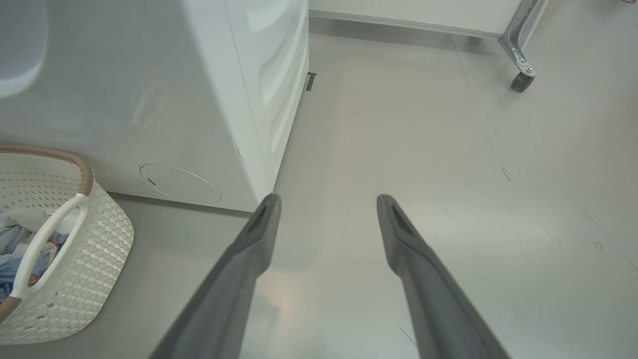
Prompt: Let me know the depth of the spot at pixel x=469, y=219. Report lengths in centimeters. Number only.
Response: 45.4

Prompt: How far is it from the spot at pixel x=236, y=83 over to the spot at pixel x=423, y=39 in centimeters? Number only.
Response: 92.3

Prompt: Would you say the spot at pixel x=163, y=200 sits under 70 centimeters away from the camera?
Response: Yes

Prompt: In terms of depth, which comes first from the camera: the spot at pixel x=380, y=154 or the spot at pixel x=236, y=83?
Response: spot at pixel x=236, y=83

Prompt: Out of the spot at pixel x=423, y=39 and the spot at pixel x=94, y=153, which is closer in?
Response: spot at pixel x=94, y=153

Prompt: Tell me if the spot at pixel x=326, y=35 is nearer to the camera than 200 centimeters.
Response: Yes

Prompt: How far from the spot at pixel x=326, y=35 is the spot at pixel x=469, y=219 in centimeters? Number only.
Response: 80.7

